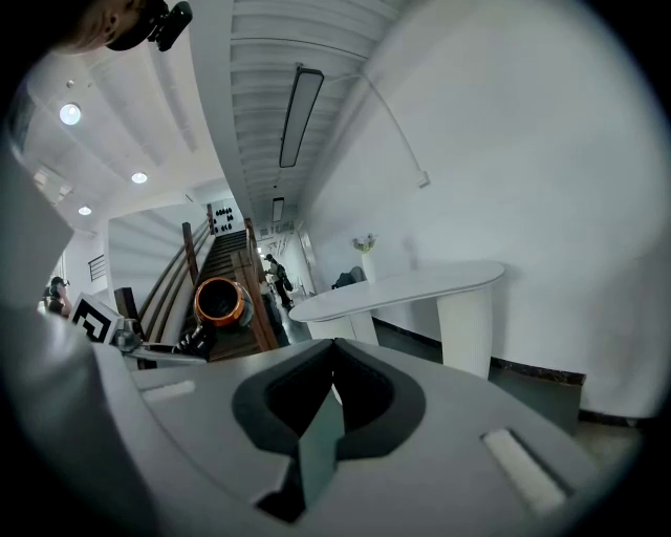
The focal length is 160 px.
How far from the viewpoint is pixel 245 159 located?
5.611 feet

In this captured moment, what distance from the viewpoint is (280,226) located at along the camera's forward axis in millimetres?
4580

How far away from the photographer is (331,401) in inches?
41.10

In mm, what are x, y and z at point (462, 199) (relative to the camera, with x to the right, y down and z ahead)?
(727, -376, 731)

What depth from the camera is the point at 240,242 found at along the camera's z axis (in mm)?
4004

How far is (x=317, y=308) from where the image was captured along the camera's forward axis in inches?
33.45

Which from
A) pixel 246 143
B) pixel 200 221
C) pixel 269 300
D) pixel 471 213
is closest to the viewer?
pixel 471 213

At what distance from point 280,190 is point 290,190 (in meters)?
0.24

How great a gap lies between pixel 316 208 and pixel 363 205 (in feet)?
4.63

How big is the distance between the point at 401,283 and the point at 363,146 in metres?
1.31

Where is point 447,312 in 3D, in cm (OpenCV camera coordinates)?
(52.6, 22.3, 64.7)

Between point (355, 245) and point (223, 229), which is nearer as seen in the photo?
point (355, 245)

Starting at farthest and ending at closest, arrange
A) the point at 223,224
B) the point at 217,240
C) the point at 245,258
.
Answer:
the point at 223,224 → the point at 217,240 → the point at 245,258

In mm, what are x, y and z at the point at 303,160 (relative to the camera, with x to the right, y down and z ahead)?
(-512, -1624, 2187)

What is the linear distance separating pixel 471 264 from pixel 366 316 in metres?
0.66

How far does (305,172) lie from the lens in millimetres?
2522

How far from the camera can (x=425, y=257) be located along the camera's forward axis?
1.10 m

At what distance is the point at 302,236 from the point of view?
13.596 ft

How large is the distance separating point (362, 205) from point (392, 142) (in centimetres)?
68.6

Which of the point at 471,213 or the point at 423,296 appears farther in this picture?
the point at 471,213

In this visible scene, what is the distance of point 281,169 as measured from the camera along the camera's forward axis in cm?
222.2

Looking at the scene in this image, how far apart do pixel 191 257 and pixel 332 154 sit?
129.43 inches

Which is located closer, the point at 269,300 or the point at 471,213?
the point at 471,213
